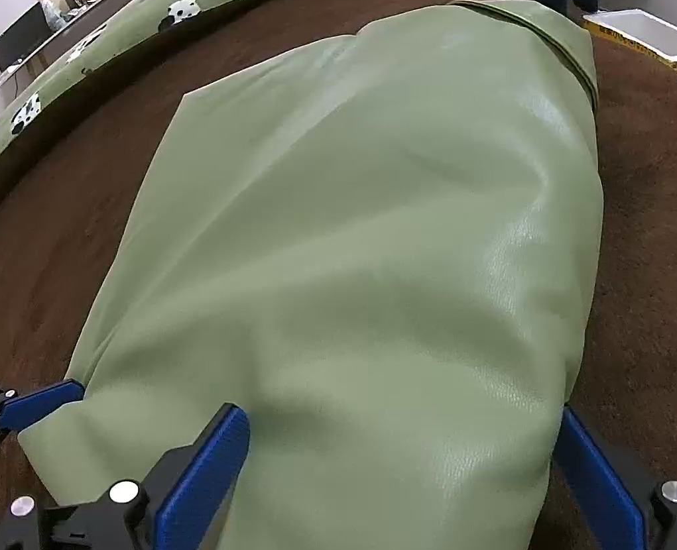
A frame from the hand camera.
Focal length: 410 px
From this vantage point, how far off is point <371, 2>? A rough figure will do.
approx. 45cm
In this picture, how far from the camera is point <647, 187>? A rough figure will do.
approx. 16cm
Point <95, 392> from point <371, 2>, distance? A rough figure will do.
approx. 52cm
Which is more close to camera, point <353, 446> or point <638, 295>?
point <353, 446>
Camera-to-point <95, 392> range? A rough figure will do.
approx. 17cm
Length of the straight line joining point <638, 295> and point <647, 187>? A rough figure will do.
approx. 7cm
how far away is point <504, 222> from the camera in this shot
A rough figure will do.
approx. 10cm
